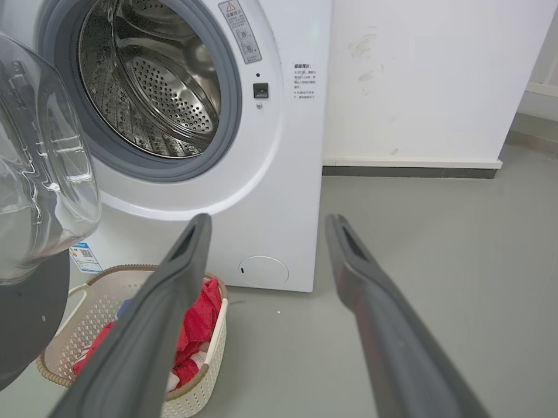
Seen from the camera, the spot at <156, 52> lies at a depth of 75 cm.
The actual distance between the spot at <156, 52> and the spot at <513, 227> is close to 115 cm.
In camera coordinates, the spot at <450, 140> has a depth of 104 cm.
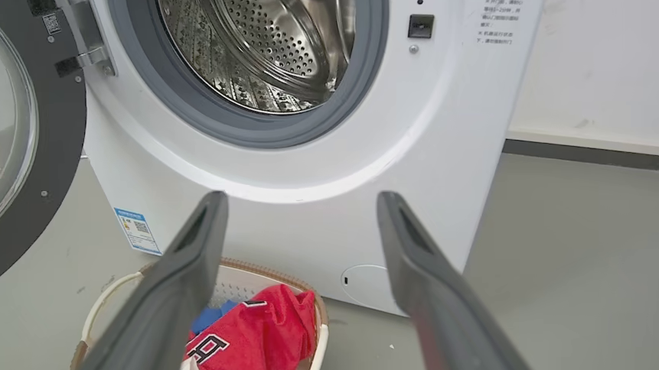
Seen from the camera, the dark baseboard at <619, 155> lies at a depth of 98 cm.
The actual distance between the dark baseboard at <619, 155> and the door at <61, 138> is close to 118 cm.
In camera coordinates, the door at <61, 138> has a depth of 46 cm.
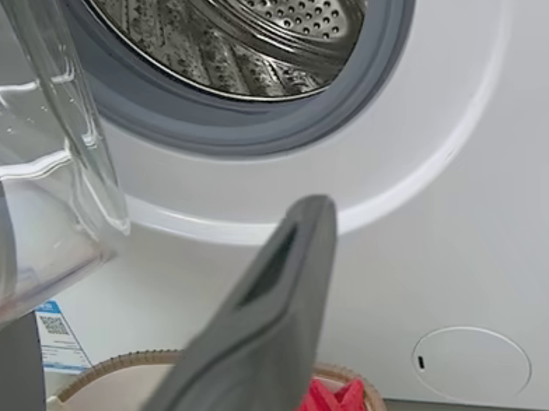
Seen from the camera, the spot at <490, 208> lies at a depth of 53 cm.
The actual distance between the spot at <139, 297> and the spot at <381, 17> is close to 39 cm.
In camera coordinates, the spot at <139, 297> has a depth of 73 cm.
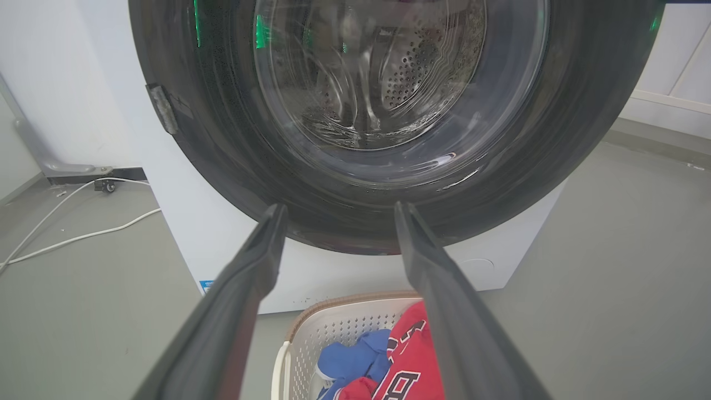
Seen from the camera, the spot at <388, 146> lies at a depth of 40 cm.
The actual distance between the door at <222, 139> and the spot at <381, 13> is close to 22 cm.
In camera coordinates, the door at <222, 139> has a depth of 29 cm.
